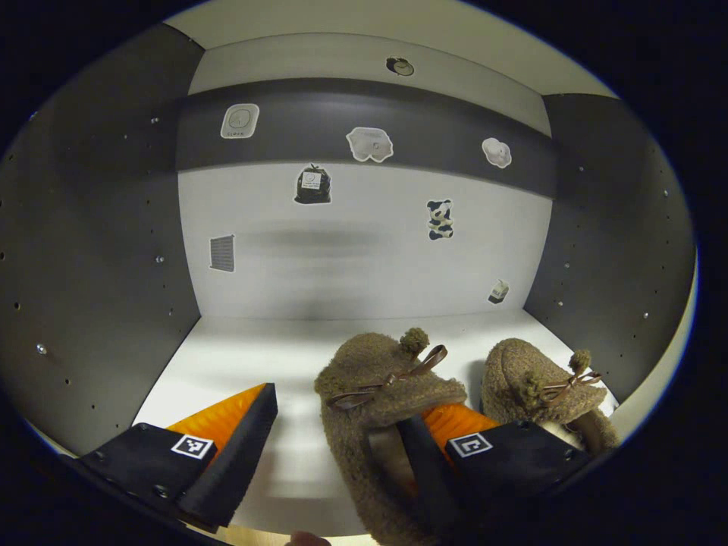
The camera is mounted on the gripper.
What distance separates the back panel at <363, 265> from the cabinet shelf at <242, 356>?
17.6 centimeters
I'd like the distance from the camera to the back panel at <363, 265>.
27.4 centimeters
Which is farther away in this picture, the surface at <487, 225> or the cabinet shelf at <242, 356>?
the surface at <487, 225>
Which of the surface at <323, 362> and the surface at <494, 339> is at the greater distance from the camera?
the surface at <494, 339>
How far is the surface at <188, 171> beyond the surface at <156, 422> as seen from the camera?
7.1 centimeters
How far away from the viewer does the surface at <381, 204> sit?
24.2 centimeters
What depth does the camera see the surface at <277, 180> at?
20.7 centimeters
